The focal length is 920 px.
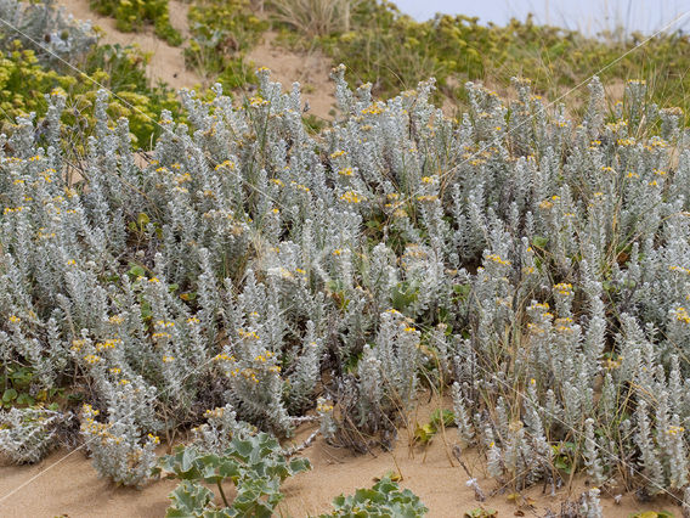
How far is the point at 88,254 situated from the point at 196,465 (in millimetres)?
1782

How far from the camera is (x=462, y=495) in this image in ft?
11.8

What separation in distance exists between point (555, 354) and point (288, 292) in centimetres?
134

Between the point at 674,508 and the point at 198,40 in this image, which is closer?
the point at 674,508

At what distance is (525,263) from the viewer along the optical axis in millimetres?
4524

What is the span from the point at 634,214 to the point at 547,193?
1.62 ft

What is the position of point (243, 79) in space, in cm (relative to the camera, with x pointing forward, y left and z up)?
(839, 92, 163)

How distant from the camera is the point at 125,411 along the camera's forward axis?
3825mm

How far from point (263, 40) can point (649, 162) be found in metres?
5.60

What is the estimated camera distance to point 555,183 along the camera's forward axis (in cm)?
533

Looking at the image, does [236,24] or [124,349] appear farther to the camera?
[236,24]

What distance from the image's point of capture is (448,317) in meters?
4.50

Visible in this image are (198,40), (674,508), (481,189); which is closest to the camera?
(674,508)

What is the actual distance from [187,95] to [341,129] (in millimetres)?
982

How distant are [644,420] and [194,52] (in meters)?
6.78

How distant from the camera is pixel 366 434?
397 centimetres

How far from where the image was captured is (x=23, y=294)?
461 cm

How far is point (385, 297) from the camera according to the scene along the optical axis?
441 cm

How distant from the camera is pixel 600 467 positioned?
3482 millimetres

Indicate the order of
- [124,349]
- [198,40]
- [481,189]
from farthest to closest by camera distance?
[198,40]
[481,189]
[124,349]

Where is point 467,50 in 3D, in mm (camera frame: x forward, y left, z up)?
(9491, -1252, 2137)

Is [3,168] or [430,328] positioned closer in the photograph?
[430,328]

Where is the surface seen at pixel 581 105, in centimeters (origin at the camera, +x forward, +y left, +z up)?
(714, -182, 118)
